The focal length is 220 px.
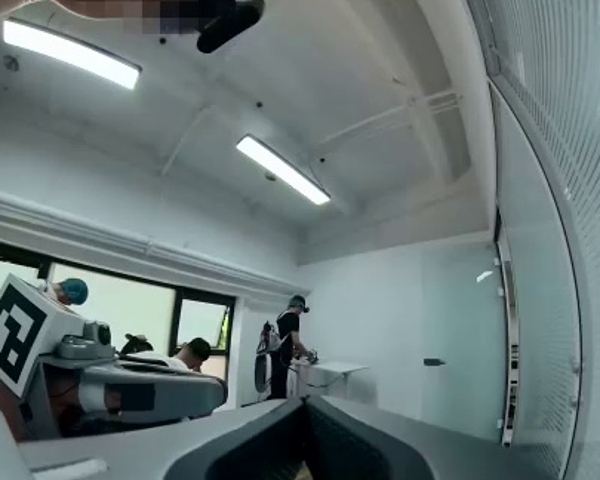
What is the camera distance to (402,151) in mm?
2506

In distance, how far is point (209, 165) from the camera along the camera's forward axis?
2.77 metres

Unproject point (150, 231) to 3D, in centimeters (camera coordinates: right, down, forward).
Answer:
(-167.3, -14.9, 231.5)

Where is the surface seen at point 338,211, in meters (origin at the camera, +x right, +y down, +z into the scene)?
(0.610, -0.471, 3.614)

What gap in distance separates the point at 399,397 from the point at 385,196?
8.826 ft

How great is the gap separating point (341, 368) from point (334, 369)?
120 mm

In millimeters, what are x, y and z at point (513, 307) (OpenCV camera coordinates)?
(2132, 560, 1644)

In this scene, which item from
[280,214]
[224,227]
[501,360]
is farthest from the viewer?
[280,214]

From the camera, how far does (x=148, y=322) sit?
7.780 ft

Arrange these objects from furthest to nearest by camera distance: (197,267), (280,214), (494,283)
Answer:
1. (280,214)
2. (197,267)
3. (494,283)

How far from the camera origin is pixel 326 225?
12.371 feet

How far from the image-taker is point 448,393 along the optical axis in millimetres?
1610

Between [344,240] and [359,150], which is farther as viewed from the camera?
[344,240]

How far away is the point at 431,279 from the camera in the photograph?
2212 mm

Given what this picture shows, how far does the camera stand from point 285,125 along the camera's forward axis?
7.506ft

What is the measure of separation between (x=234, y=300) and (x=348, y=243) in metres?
1.92

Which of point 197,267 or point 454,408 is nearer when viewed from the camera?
point 454,408

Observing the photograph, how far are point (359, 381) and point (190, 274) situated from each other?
248.6 centimetres

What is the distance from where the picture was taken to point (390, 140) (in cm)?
237.9

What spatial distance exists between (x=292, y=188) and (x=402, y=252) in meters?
1.70

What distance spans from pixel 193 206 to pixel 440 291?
305.9cm

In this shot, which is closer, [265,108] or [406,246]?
[265,108]

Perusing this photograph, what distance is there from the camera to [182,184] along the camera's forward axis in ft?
8.90
